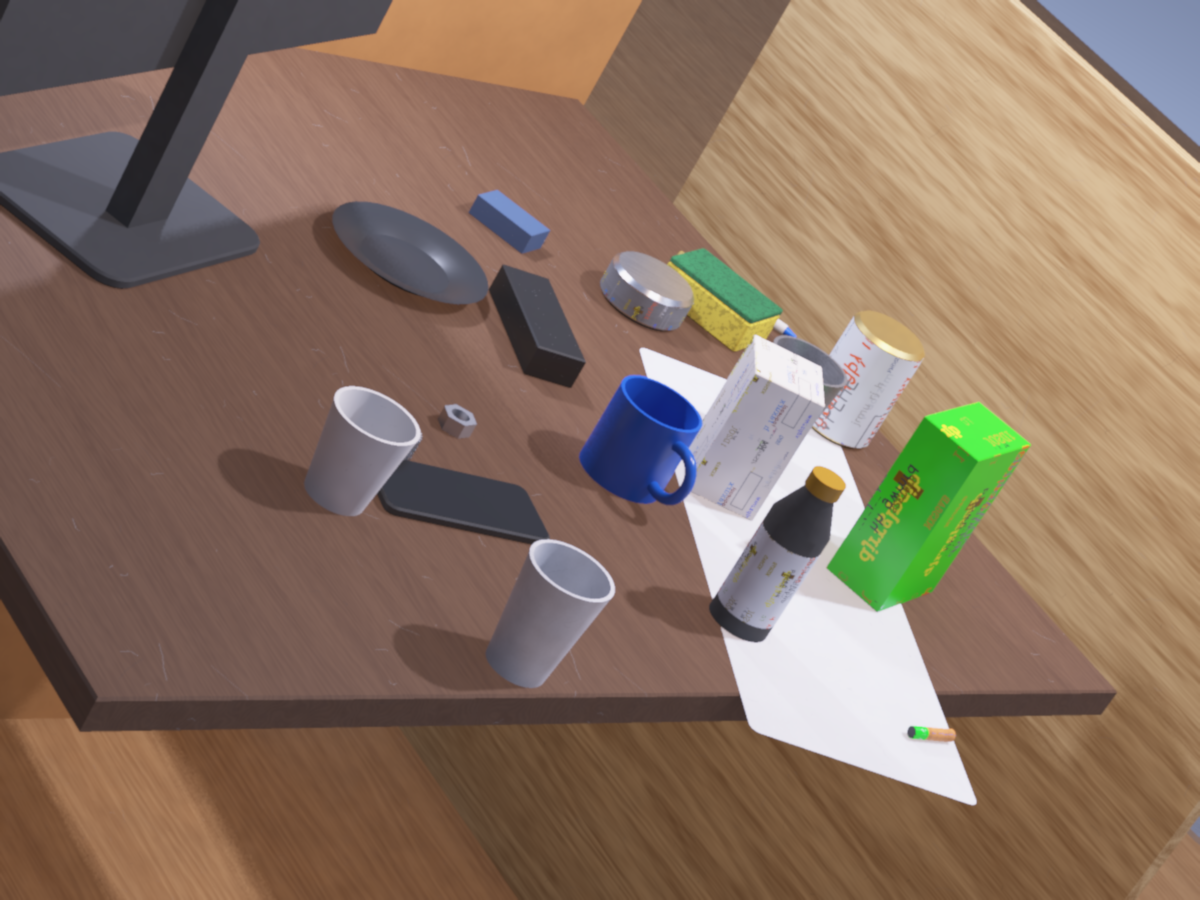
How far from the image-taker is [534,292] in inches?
101.27

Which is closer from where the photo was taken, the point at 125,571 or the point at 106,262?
the point at 125,571

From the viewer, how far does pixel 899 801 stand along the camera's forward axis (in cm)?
303.8

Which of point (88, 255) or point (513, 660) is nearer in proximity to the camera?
point (513, 660)

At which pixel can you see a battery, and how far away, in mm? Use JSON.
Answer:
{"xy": [931, 733], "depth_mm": 2311}

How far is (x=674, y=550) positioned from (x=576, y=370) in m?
0.219

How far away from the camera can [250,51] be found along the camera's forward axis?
2.387 meters

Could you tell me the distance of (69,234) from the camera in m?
2.290

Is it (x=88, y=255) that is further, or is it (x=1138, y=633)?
(x=1138, y=633)

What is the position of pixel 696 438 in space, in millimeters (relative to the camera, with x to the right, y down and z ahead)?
(82, -10, 2512)

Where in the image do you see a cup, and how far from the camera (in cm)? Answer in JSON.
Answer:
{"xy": [547, 611], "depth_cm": 205.1}

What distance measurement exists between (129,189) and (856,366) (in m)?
0.699

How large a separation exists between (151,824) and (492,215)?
0.908m

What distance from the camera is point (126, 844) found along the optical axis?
3185 millimetres

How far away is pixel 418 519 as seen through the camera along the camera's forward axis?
2.208 m

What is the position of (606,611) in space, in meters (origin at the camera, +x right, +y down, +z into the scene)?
(0.005, 0.123, 2.237)

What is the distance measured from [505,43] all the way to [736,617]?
0.904m

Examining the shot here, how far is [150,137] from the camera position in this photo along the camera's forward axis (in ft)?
7.602

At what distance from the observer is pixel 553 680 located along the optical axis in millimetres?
2118
